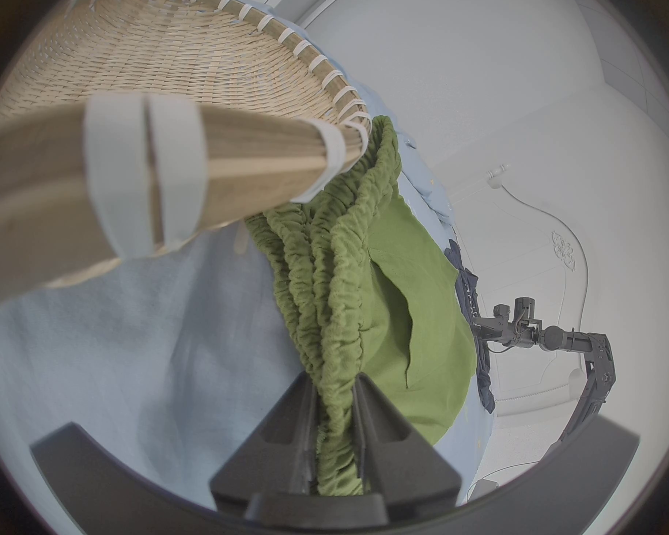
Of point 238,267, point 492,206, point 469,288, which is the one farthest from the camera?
point 492,206

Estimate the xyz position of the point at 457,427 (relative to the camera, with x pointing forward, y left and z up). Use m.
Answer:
(0.219, -0.208, -0.267)

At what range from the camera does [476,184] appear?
1.069 metres

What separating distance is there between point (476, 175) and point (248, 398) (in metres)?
1.668

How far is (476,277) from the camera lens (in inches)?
26.57

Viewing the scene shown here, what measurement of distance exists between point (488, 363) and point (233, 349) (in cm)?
85.4

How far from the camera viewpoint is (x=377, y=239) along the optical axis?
0.576 feet

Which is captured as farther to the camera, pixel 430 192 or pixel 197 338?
pixel 430 192

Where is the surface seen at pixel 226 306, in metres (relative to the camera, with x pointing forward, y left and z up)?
(0.076, 0.048, -0.017)

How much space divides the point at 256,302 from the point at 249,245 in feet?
0.100

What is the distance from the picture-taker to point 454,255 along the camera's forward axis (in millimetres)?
691

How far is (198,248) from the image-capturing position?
74 millimetres

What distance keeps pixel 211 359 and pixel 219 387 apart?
0.012 m

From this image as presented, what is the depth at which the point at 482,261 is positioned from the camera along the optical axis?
2.939ft

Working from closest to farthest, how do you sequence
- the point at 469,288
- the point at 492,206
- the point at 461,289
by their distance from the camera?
the point at 461,289, the point at 469,288, the point at 492,206

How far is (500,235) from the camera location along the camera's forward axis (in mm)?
853

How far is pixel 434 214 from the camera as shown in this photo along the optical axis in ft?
2.389

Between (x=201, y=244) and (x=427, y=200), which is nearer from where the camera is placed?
(x=201, y=244)

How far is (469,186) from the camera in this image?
110.6 centimetres

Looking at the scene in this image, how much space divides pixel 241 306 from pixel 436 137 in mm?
1884

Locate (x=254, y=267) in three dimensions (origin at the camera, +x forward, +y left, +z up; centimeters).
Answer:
(9.3, 4.1, 0.0)

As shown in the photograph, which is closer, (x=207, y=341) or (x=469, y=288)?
(x=207, y=341)
